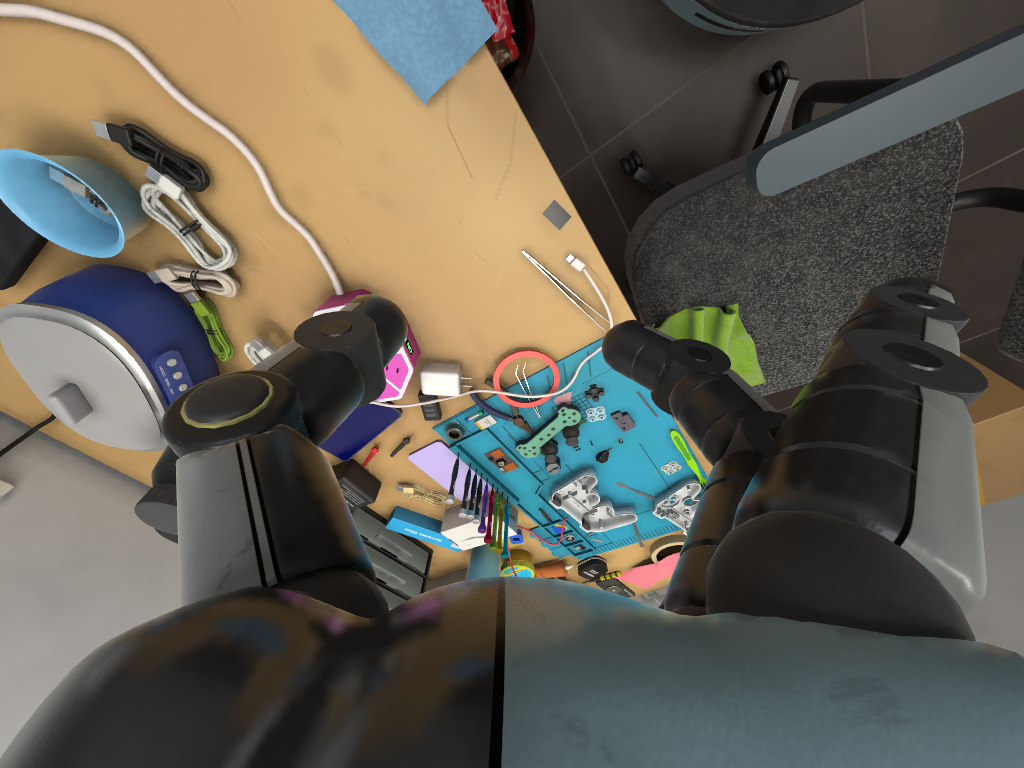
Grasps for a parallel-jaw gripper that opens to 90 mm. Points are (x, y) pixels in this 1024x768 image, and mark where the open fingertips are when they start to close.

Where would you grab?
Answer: [[449, 350], [451, 398]]

